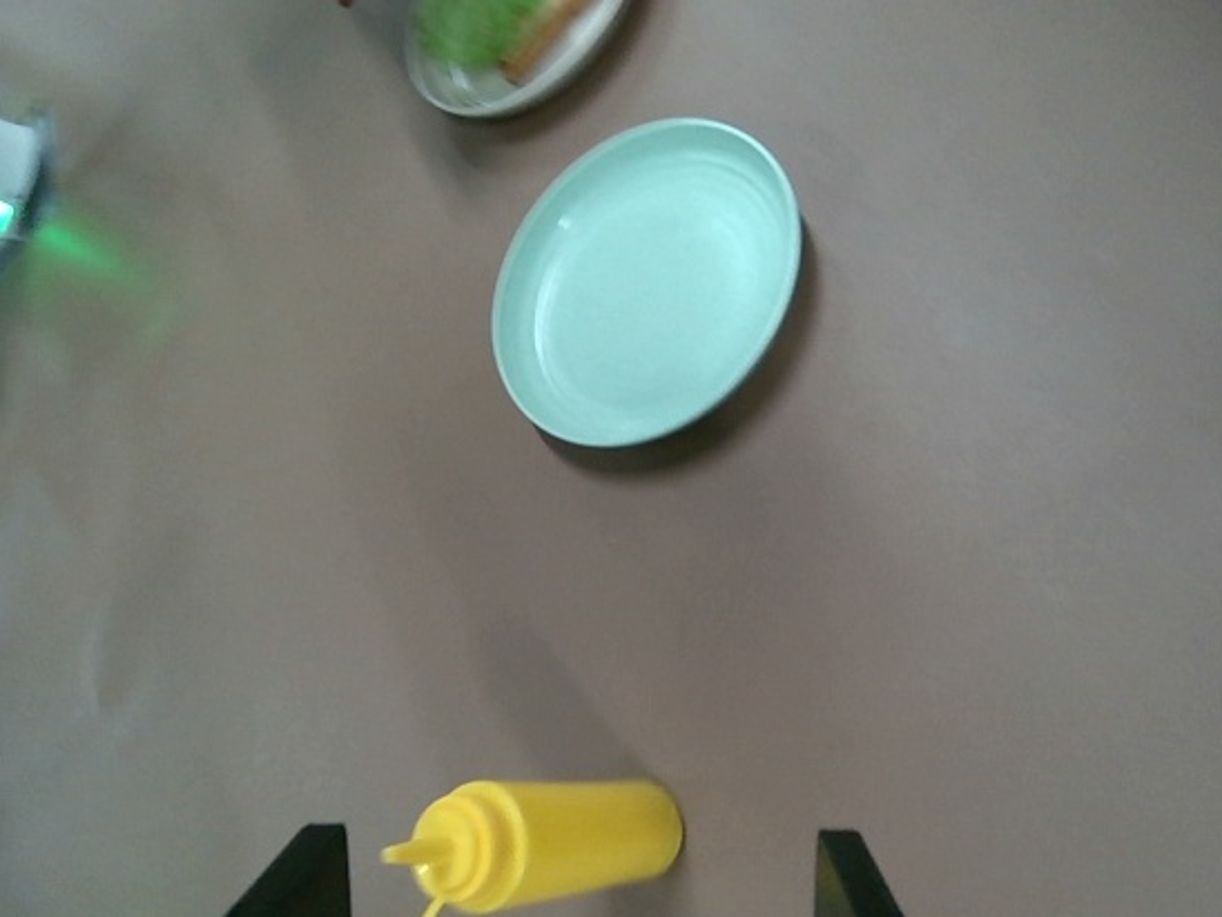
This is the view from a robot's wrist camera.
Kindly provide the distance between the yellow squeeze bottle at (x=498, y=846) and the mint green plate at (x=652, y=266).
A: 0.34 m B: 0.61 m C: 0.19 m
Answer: A
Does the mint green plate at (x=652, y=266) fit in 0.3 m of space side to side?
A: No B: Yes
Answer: B
